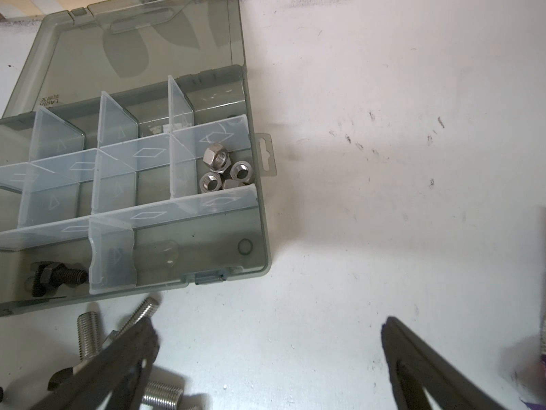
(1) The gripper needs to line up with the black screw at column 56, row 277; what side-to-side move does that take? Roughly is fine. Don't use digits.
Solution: twenty-two centimetres left
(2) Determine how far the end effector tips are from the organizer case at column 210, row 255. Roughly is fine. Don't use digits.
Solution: fifteen centimetres
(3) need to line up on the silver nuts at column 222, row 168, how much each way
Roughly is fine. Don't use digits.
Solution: five centimetres left and one centimetre up
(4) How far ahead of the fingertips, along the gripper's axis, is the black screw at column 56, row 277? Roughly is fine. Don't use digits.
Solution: eleven centimetres
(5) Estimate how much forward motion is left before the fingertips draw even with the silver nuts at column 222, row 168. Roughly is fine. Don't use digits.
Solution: seventeen centimetres
